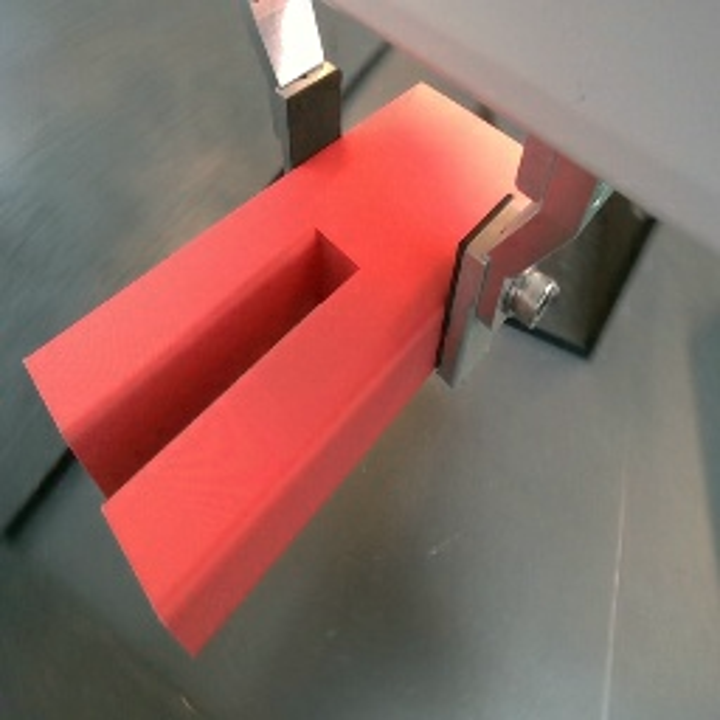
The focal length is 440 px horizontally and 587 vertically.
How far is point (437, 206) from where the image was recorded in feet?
0.454

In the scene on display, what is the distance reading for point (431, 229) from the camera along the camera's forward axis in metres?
0.133

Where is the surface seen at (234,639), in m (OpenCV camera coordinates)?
(-0.048, 0.086, 0.181)

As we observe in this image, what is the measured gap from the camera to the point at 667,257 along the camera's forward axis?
0.967 feet

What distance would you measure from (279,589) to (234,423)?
4.40 inches

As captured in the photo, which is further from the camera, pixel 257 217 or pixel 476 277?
pixel 257 217

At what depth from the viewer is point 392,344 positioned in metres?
0.111

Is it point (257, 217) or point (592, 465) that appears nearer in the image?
point (257, 217)

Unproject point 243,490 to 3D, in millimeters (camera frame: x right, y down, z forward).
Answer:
(-23, 20, 92)

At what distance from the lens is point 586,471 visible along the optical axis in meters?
0.219

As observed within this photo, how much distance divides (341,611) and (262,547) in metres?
0.102

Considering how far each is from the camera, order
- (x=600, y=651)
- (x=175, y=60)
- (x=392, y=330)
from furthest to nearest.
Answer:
1. (x=175, y=60)
2. (x=600, y=651)
3. (x=392, y=330)

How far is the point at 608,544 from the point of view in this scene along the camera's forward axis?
0.659ft

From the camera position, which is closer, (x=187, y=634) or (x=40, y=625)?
(x=187, y=634)

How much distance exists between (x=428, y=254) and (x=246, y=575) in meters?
0.080

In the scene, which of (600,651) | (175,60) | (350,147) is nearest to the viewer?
(350,147)

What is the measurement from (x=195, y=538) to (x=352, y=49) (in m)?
0.397

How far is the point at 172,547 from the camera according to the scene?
3.40 inches

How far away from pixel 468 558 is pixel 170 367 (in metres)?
0.147

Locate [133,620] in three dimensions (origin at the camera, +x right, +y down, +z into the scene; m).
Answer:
(-0.092, 0.081, 0.184)

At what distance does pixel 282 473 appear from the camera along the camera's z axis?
94 millimetres

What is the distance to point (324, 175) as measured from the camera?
0.144 meters

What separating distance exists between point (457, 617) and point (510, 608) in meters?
0.024
